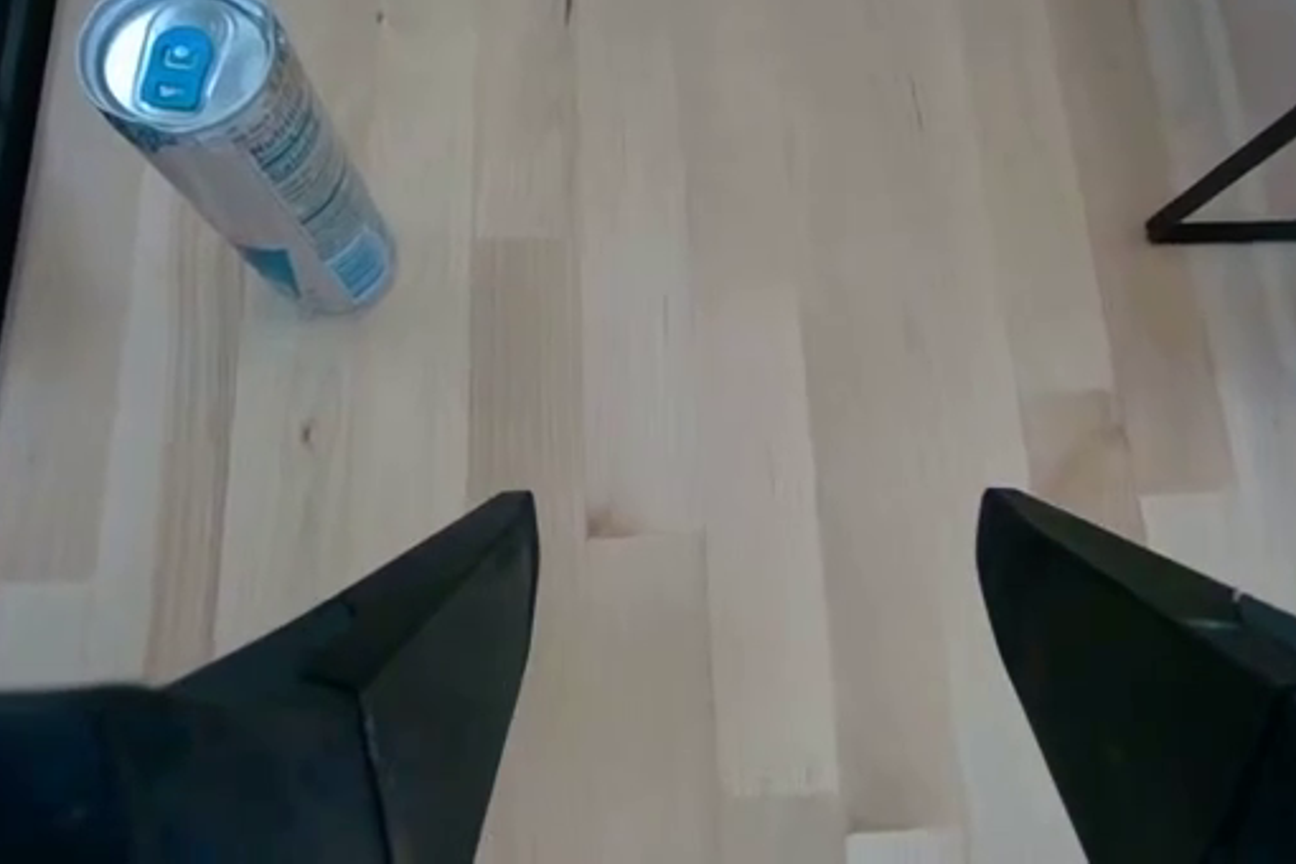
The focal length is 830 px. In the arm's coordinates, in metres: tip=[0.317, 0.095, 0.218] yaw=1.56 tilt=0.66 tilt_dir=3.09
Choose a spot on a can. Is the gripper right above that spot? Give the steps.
Can: at (194, 80)
Going straight down, the gripper lands at: (690, 624)
Offset right in the image ≈ -0.139 m
Offset up in the image ≈ 0.136 m
Image right, in the arm's axes = (cos(yaw), sin(yaw)) = (cos(1.56), sin(1.56)) = (0.011, 1.000)
Image up, in the arm's axes = (-sin(yaw), cos(yaw)) = (-1.000, 0.011)
Move = offset right × image right + offset up × image up = -0.139 × (0.011, 1.000) + 0.136 × (-1.000, 0.011) = (-0.138, -0.138) m
Goal = tip + move = (0.317, 0.095) + (-0.138, -0.138) = (0.179, -0.043) m
Distance to move = √((-0.138)² + (-0.138)²) = 0.195 m
Lined up (within 0.02 m)? 0.195 ≥ 0.02, so no
